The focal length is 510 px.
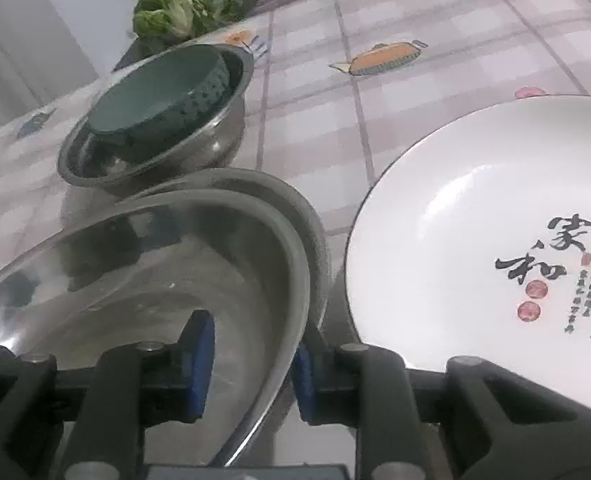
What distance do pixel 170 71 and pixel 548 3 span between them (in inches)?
12.27

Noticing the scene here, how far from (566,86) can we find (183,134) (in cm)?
25.2

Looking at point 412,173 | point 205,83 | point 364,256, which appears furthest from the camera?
point 205,83

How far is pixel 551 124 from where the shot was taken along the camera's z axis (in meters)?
0.240

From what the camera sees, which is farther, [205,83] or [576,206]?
[205,83]

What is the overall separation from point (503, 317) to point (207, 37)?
1.598 ft

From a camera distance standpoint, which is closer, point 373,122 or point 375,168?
point 375,168

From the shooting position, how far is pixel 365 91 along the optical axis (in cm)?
36.0

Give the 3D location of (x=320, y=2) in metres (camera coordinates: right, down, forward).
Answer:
(0.031, -0.249, 0.509)

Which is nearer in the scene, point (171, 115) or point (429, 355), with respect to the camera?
point (429, 355)

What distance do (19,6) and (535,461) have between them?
192.9 centimetres

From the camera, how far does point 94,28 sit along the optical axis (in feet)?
5.686

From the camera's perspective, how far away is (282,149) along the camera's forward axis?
1.147 feet

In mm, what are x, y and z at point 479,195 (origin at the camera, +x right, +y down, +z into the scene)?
(90, -20, 242)

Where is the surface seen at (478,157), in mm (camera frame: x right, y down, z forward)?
(92, -40, 249)

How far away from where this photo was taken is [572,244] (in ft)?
0.703

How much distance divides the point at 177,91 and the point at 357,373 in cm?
29.5

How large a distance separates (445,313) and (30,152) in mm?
495

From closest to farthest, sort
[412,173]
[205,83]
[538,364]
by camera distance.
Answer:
[538,364], [412,173], [205,83]

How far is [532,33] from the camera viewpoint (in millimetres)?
335

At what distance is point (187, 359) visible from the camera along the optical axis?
0.317 ft

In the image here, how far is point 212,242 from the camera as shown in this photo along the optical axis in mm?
183

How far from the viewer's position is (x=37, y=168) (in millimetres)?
489
